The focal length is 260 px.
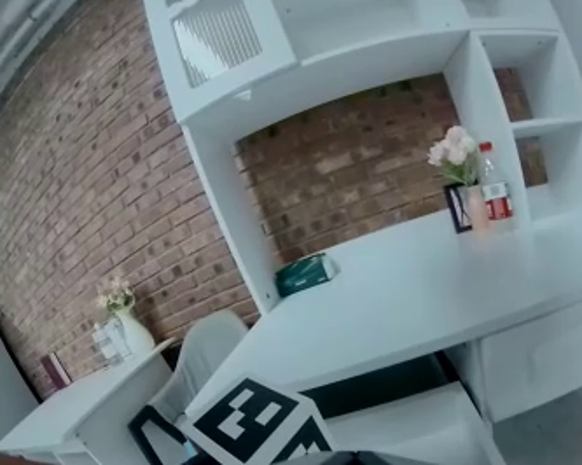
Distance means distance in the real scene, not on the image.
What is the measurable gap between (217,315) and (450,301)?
2.701 ft

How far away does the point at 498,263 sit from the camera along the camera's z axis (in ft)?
1.201

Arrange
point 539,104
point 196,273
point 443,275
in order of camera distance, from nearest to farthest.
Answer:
point 443,275
point 539,104
point 196,273

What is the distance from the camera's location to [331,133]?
91.1 cm

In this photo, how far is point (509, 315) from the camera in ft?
0.693

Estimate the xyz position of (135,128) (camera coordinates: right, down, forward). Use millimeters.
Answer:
(-637, -447, 1069)

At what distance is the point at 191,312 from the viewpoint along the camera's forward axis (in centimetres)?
107.5

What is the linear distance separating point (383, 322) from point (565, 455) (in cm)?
60.0

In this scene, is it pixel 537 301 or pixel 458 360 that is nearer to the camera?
pixel 537 301

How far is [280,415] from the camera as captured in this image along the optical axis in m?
0.134

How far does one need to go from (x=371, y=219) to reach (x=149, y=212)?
86.8 cm

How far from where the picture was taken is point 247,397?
153 mm

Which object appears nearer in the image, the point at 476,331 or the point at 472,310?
the point at 476,331

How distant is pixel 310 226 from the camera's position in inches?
37.35

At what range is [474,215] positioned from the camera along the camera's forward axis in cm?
68.6

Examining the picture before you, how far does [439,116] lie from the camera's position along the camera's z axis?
2.720 feet

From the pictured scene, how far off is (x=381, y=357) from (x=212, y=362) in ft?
2.775

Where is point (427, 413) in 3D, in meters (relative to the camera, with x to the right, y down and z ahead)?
(0.194, 0.259, 0.284)

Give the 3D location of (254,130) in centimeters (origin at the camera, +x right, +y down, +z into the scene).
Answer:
(-12.3, -33.3, 89.2)

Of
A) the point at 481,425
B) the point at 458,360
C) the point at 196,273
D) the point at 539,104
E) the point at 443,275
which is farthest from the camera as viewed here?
the point at 196,273

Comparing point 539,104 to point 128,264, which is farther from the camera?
point 128,264

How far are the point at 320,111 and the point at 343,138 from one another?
0.125m

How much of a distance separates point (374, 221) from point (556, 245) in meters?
0.596
